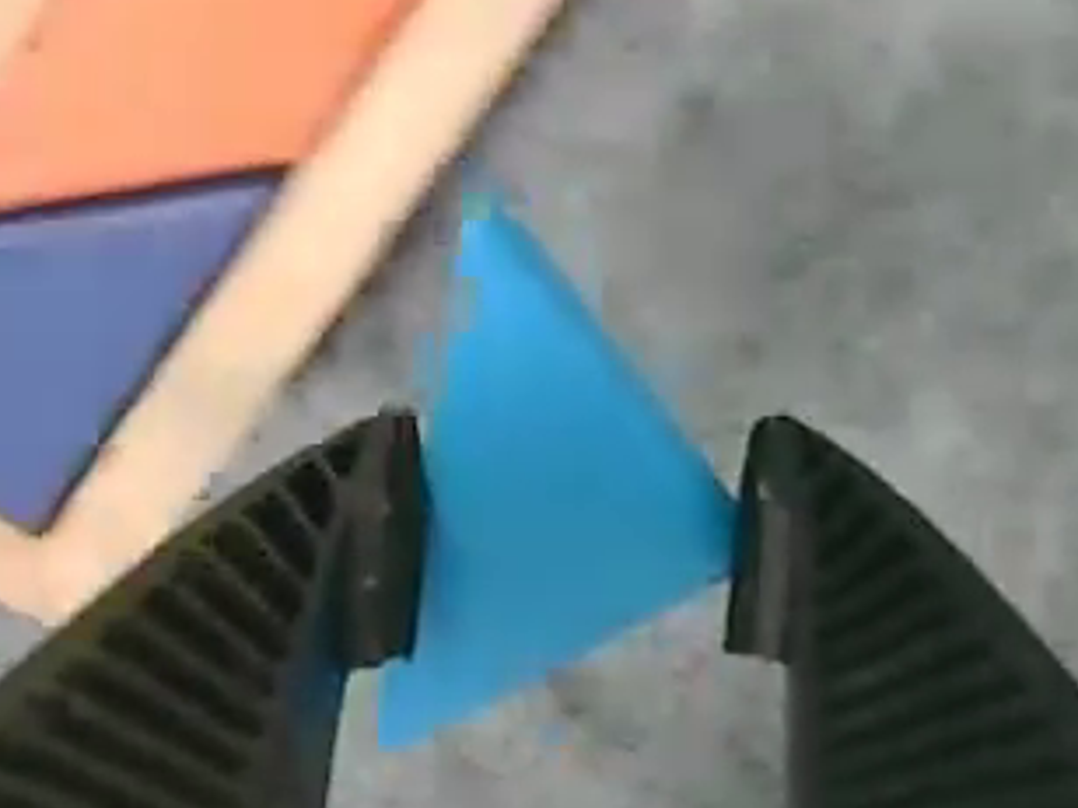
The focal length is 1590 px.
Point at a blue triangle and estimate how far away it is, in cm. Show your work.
Pixel: (582, 515)
Endpoints: (424, 471), (728, 521)
Size in pixels = √((728 - 424)² + (521 - 471)²) = 308 px
Physical size ≈ 2.4 cm
Distance from the camera = focal length · physical size / size in pixels = 1590 · 2.4 / 308 = 12.4 cm
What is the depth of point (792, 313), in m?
0.166
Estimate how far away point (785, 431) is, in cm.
12.4
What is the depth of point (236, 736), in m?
0.094
